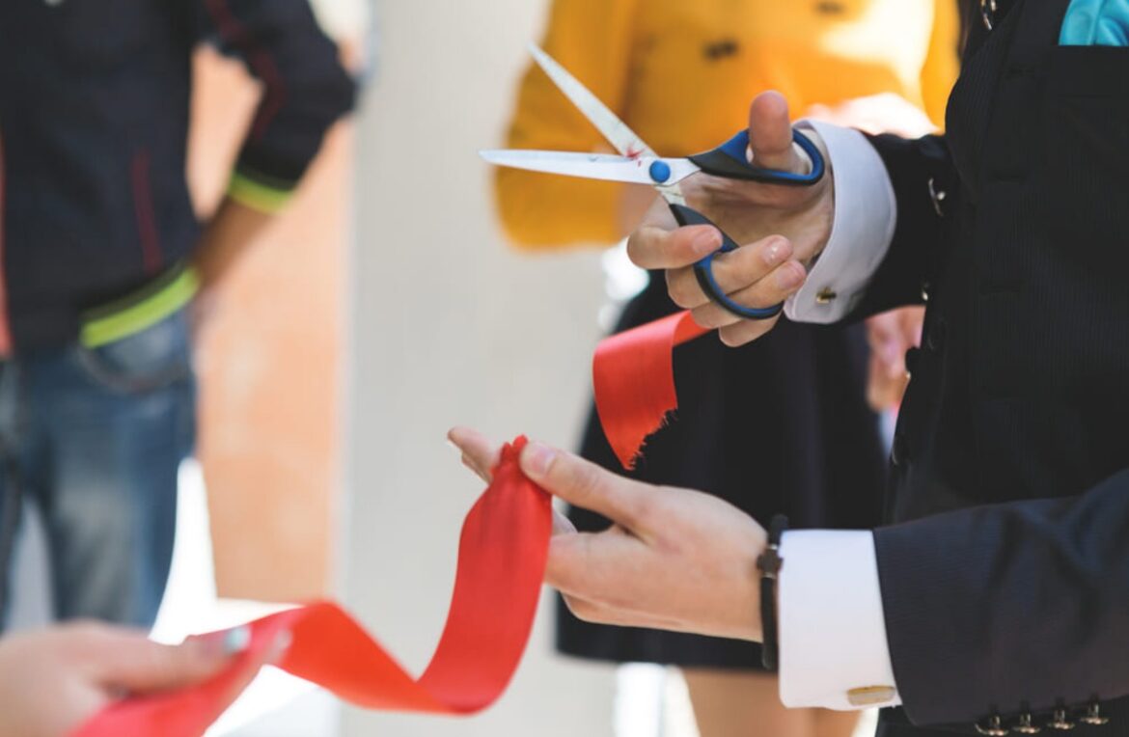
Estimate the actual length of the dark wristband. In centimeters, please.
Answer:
6.3
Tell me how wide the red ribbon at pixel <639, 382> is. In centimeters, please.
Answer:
4.5
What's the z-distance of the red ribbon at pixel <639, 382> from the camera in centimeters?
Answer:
102.2
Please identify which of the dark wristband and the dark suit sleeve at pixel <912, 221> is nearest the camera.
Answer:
dark wristband
